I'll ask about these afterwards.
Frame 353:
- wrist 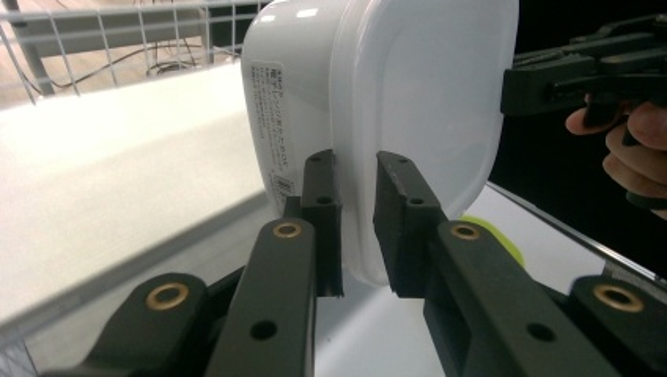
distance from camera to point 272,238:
3 inches.
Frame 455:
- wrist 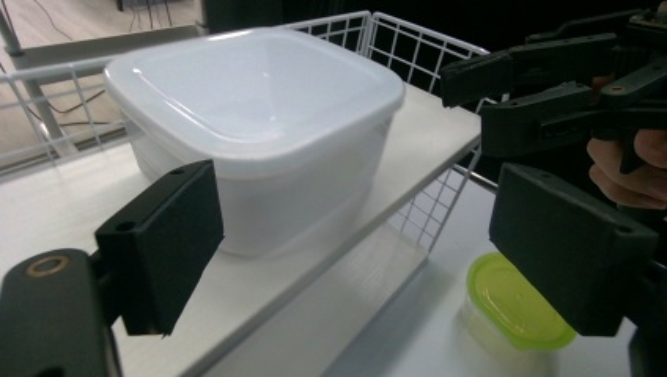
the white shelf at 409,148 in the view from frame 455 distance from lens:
10 inches.
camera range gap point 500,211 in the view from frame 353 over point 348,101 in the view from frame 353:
17 inches.
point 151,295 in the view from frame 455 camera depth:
3 inches.
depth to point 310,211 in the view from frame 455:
7 inches.
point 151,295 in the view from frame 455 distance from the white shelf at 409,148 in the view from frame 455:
8 inches.
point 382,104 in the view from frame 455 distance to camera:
6 inches.
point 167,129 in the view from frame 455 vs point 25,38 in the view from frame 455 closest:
Point 167,129 in the view from frame 455.
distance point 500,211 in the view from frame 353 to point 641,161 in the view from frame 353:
14 inches.
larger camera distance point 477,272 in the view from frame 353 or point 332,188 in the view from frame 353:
Point 332,188 in the view from frame 353.
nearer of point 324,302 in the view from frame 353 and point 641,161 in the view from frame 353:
Point 641,161 in the view from frame 353.
